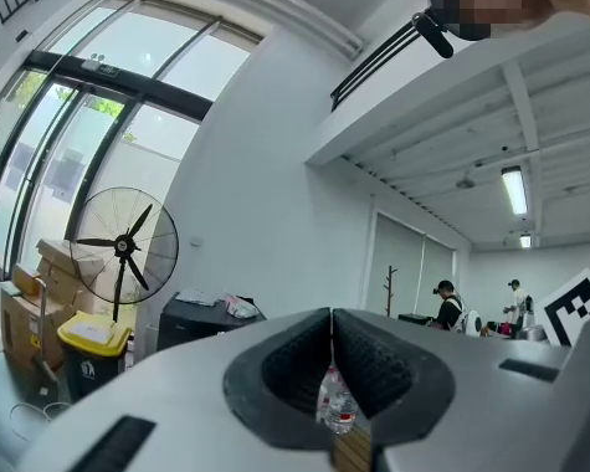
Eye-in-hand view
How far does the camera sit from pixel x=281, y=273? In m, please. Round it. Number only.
2.2
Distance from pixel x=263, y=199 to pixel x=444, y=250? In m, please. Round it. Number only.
4.6
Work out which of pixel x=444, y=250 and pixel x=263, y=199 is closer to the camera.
pixel x=263, y=199
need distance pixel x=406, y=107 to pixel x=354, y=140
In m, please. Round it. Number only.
0.6
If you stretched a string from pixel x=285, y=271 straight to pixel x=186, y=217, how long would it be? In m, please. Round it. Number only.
1.2
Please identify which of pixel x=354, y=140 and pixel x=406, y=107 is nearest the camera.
pixel x=406, y=107
